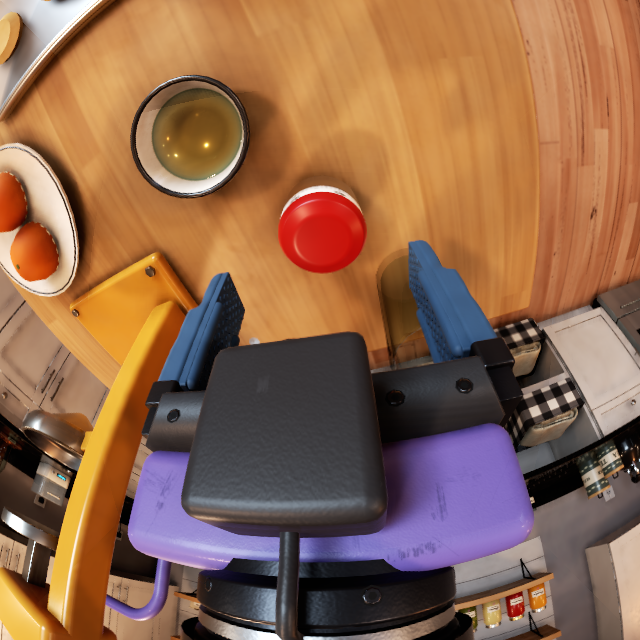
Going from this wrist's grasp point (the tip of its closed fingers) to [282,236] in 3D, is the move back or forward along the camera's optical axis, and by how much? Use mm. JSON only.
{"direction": "forward", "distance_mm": 35}

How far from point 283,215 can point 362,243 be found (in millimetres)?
57

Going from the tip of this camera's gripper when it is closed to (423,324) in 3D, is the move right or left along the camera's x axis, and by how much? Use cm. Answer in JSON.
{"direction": "right", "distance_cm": 4.7}

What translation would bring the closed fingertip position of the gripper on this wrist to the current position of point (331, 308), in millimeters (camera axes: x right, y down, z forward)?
(12, 11, 153)

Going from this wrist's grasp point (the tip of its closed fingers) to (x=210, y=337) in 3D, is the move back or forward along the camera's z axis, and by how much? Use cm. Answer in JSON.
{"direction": "back", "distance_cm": 4.0}

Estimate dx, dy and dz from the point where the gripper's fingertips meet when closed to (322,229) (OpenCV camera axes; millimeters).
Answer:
(1, -36, 29)

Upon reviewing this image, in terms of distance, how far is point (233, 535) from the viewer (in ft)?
0.156

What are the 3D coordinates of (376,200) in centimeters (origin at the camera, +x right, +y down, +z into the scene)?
(4.7, -10.0, 23.2)

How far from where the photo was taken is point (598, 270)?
1269 mm

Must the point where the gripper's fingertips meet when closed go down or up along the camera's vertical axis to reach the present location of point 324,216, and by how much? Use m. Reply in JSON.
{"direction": "up", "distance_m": 0.042}

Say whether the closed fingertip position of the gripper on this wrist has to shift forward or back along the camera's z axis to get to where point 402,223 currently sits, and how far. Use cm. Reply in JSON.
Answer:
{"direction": "forward", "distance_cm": 8.9}

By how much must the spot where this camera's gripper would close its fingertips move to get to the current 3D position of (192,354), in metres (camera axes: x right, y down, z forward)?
(-0.050, 0.037, -0.049)

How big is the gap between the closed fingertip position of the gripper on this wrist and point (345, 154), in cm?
11.9

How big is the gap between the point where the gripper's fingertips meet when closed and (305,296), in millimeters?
143

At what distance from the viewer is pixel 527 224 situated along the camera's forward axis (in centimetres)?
23.7

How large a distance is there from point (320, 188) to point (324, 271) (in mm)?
59

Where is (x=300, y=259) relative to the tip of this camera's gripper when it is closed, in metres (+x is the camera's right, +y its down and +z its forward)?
(-0.014, -0.019, 0.044)

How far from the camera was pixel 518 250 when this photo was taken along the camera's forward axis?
0.258 metres

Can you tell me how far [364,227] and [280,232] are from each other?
0.057m

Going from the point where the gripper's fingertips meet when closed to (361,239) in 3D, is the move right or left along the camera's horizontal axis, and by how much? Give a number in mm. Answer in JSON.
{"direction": "right", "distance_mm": 28}
